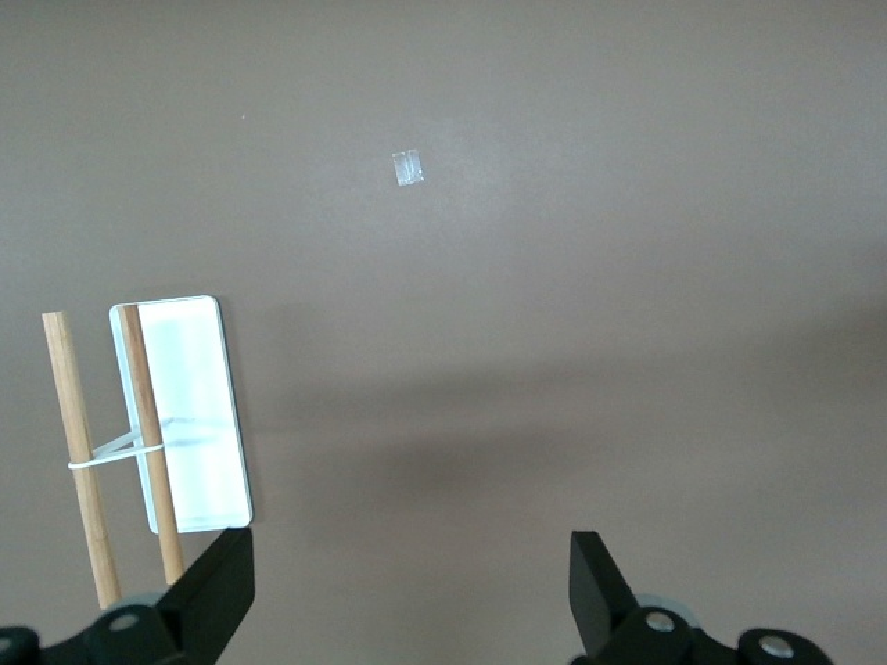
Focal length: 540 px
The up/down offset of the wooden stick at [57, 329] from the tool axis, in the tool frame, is 1.9in up.
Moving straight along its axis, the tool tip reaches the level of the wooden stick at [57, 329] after 9.2in.
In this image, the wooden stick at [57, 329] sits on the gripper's left.
